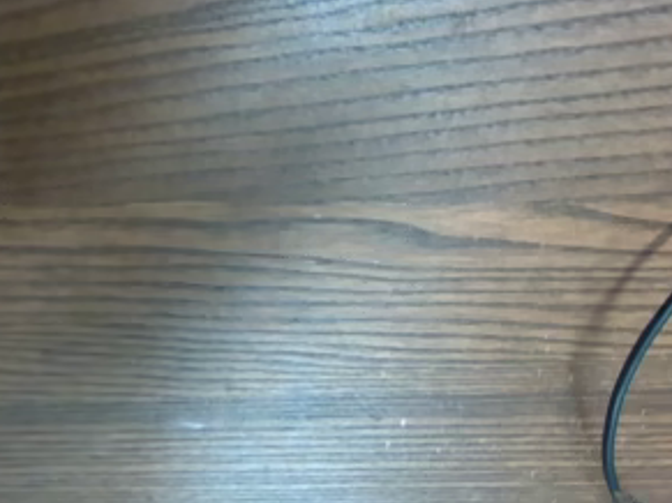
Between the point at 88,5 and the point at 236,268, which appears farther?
the point at 236,268

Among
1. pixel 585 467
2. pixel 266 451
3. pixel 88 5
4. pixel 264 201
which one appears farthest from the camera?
pixel 585 467

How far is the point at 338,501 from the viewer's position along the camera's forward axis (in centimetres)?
29.1

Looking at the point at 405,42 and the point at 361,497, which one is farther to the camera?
the point at 361,497

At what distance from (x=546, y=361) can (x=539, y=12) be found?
12.3cm

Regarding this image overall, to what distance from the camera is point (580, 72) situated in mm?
249

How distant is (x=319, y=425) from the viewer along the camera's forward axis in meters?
0.279

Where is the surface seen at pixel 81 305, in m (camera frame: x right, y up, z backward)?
(-0.087, -0.019, -0.250)

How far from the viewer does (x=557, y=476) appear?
0.990 feet

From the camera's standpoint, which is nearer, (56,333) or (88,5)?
(88,5)

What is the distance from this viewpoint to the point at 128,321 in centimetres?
25.4

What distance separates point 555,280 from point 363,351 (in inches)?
2.85

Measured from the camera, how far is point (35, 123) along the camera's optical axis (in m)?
0.229

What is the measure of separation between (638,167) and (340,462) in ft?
0.492

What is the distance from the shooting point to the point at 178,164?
0.239 m

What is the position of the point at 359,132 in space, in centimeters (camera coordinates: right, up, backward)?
(0.7, 3.8, -24.4)

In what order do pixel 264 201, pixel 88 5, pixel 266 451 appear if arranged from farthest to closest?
1. pixel 266 451
2. pixel 264 201
3. pixel 88 5

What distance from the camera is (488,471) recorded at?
0.971 feet

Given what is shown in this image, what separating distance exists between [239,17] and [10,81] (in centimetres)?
7.2

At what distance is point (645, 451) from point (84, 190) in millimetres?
236

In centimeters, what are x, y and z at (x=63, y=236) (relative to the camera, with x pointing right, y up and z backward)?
(-9.0, 0.5, -24.1)

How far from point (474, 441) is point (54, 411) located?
15.8 cm

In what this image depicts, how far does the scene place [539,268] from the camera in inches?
10.61
